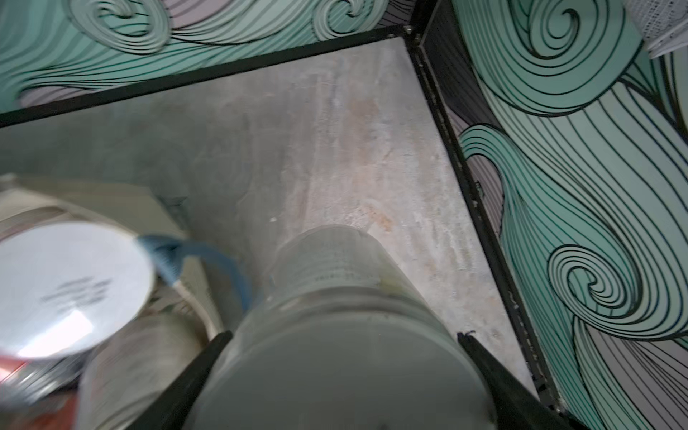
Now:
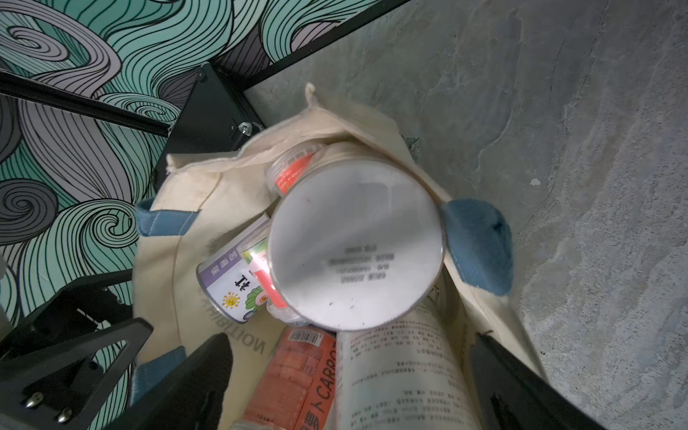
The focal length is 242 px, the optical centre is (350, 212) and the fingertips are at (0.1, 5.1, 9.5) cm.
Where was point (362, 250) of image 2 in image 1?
[77, 282]
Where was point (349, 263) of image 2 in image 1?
[63, 296]
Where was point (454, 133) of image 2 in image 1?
[216, 192]
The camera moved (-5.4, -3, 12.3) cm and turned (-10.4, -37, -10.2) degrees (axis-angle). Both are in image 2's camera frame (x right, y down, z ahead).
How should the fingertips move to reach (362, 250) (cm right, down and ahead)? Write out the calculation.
Same point in image 1: (77, 282)
Lens distortion: small
Corrected for the turn = (77, 282) rotated by (10.4, 37, 10.2) degrees = (301, 199)
Parallax in x = 301 - 362 = -61 px
Pixels from centre = 301 - 350 = -49 px
Depth = (focal length × move right - pixels from centre × move ahead) / parallax = (242 × (-5.4) - (-49) × 12.3) / (-61) = (-1306.8 - (-602.7)) / (-61) = -704.1 / (-61) = 11.5 cm
Right of the camera = (x - centre x) × depth / focal length = (362 - 350) × 11.5 / 242 = 0.6 cm
Down from the camera = (y - centre y) × depth / focal length = (250 - 212) × 11.5 / 242 = 1.8 cm
From the fingertips = (right, down, depth) - fingertips = (0.6, 1.8, 11.5) - (0.1, 5.1, 9.5) = (0.5, -3.3, 2.0) cm
Between the fingers? no
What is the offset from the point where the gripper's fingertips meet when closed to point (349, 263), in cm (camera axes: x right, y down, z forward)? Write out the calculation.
Same point in image 1: (63, 296)
Lens distortion: small, but non-square pixels can throw off triangulation
Estimated depth ≈ 11.3 cm
Right of the camera ≈ 0.0 cm
Down from the camera ≈ 2.2 cm
From the fingertips = (right, down, depth) - fingertips = (0.0, 2.2, 11.3) - (0.1, 5.1, 9.5) = (-0.1, -2.9, 1.8) cm
Between the fingers? no
